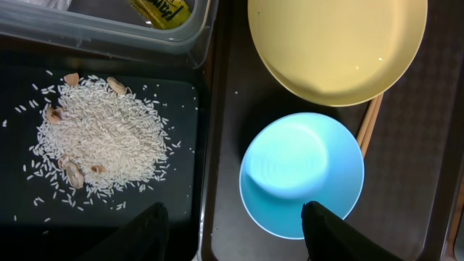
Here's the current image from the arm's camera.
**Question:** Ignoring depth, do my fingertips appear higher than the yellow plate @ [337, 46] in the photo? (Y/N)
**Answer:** N.

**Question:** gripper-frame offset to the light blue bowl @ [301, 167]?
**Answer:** The hand-frame displacement from the fingertips to the light blue bowl @ [301, 167] is 7.6 centimeters to the right, 7.9 centimeters down and 14.6 centimeters forward.

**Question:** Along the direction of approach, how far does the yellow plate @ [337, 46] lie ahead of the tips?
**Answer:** Depth-wise, along the approach, the yellow plate @ [337, 46] lies in front of the fingers by 19.4 centimeters.

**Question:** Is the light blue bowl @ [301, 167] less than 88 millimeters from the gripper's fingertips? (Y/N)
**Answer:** N

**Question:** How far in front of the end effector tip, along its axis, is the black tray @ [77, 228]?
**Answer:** The forward distance from the fingertips along the approach axis to the black tray @ [77, 228] is 10.0 centimeters.

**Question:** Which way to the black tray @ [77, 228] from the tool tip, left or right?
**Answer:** Measured against the claw, the black tray @ [77, 228] lies left.

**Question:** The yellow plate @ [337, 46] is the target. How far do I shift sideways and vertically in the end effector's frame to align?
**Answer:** In gripper coordinates, pointing the fingers straight at the yellow plate @ [337, 46] calls for a shift of 11.1 centimeters to the right and 4.4 centimeters up.

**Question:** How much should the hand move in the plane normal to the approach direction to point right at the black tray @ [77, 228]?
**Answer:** In the gripper's own frame, pointing the fingers straight at the black tray @ [77, 228] calls for a shift of 16.0 centimeters to the left and 12.4 centimeters down.

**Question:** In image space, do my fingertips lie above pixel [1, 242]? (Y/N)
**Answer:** Y.

